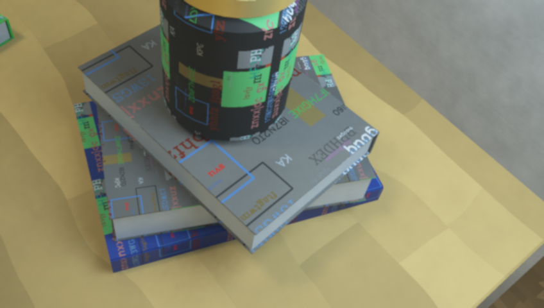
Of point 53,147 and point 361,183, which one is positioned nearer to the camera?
point 361,183

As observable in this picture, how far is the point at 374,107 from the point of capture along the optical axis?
512 mm

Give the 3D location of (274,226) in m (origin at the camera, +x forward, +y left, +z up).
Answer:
(0.364, -0.002, -0.046)

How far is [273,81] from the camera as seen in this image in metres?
0.341

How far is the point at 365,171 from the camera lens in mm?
407

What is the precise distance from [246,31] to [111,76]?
0.140m

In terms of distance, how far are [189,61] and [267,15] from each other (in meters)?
0.053

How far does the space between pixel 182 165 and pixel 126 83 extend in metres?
0.079

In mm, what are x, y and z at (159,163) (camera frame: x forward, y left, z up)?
(389, 76, -6)

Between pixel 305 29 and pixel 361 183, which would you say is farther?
pixel 305 29

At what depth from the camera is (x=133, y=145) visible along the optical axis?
39.6 centimetres

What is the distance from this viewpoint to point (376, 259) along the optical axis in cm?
42.1

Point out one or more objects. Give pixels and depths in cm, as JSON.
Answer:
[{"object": "book", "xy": [233, 170], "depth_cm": 36.4}]

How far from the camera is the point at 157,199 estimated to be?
1.226 feet

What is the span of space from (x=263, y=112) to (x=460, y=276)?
193mm

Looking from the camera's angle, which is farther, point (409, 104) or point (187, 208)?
point (409, 104)

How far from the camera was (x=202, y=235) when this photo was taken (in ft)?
1.302

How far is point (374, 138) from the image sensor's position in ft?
1.324
